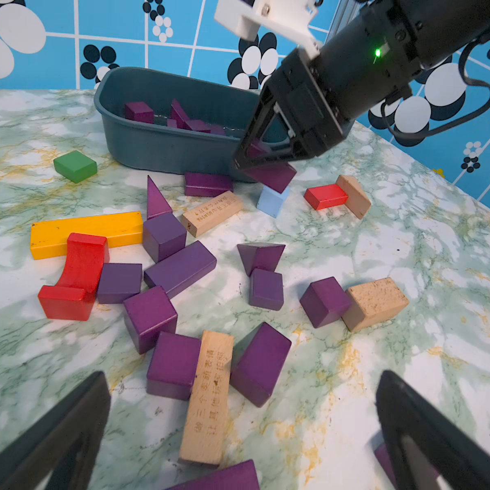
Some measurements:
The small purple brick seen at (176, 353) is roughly 3.0 centimeters across.
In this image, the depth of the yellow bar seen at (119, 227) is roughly 26.1 centimeters.
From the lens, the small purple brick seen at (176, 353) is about 18.3 centimeters away.
